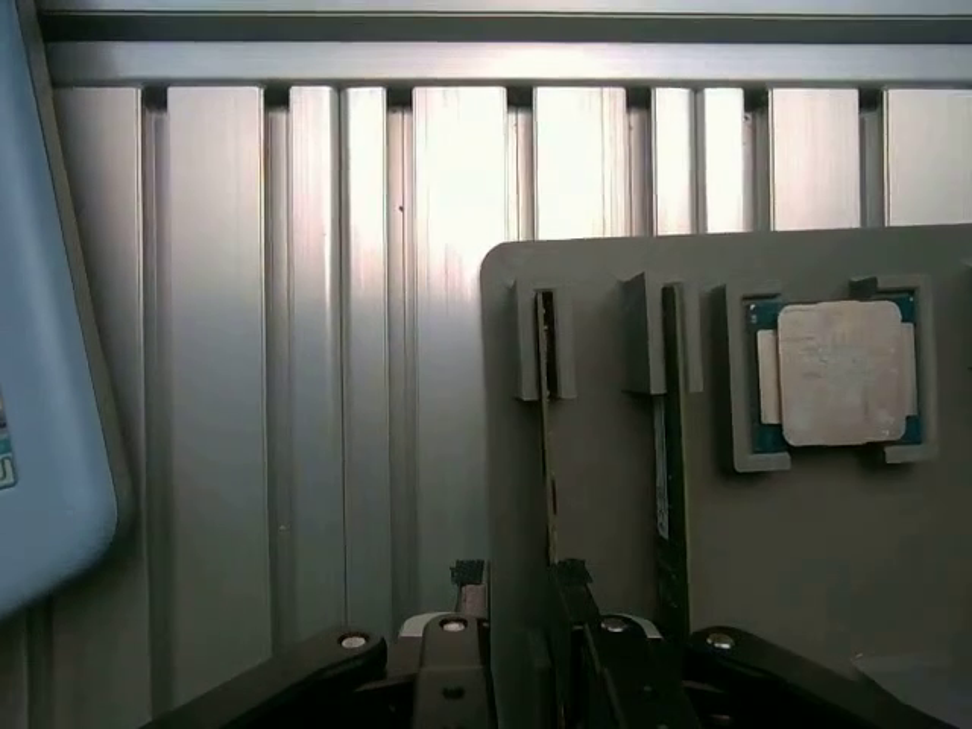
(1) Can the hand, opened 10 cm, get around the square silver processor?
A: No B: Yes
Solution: B
